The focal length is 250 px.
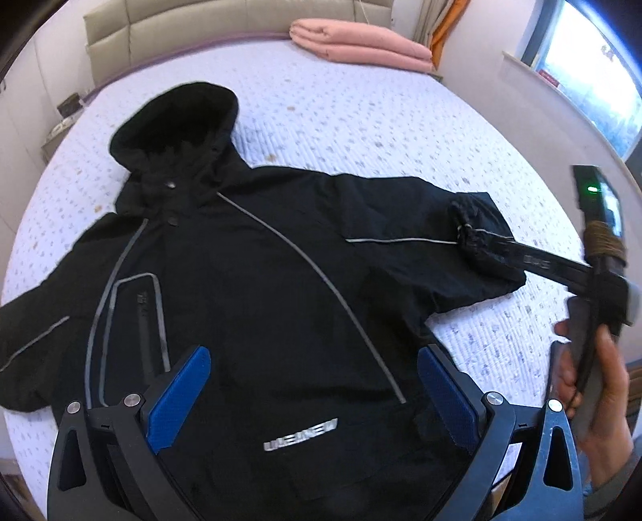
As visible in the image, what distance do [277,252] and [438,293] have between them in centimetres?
19.9

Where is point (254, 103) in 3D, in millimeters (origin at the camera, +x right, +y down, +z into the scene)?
(-154, -410, 491)

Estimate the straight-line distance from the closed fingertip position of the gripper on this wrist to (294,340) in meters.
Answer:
0.119

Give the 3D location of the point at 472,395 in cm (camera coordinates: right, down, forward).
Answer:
(5.5, 4.4, 6.7)

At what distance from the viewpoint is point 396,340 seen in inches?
9.75

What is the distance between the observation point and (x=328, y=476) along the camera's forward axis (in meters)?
0.172

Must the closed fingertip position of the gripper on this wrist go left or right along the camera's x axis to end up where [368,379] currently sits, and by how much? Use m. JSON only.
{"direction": "right", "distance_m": 0.051}

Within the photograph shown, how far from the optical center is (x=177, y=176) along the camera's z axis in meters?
0.315

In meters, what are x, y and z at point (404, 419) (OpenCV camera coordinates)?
(0.088, 0.151, 0.206)

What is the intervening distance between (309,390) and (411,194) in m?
0.313

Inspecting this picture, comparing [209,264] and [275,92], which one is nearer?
[209,264]

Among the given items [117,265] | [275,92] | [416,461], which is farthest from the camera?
[275,92]

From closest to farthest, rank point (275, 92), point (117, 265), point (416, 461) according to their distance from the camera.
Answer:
point (416, 461) → point (117, 265) → point (275, 92)

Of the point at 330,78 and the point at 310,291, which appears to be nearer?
the point at 310,291

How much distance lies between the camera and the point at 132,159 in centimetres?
31.0

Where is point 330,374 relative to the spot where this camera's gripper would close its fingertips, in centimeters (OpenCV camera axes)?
(1.3, 6.8, 9.8)

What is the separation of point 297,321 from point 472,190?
433 mm

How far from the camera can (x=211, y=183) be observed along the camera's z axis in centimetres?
32.1

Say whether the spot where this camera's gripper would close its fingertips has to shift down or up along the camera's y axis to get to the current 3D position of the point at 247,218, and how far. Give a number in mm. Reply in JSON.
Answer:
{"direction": "up", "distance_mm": 102}

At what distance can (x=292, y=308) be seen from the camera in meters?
0.256

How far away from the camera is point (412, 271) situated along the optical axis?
28.3cm

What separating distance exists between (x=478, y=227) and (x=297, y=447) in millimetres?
362

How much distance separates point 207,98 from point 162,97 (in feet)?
0.301

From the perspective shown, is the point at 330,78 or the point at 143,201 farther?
the point at 330,78

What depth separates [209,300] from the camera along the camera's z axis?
0.821 feet

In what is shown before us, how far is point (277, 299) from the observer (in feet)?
0.852

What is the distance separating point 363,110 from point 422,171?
0.254m
